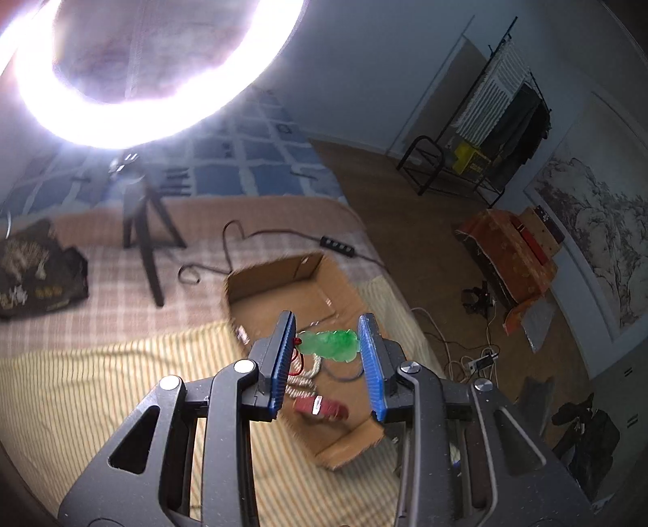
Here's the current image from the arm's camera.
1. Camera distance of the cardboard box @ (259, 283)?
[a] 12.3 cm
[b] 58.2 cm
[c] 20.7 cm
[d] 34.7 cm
d
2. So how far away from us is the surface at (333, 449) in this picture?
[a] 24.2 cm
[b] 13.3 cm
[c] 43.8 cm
a
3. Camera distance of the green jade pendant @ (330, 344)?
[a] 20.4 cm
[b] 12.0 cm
b
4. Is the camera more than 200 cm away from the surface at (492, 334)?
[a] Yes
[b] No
b
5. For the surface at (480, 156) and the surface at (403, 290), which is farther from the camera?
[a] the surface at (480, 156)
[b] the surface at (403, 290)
a
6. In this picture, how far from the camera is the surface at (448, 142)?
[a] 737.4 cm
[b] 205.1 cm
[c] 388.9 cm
b
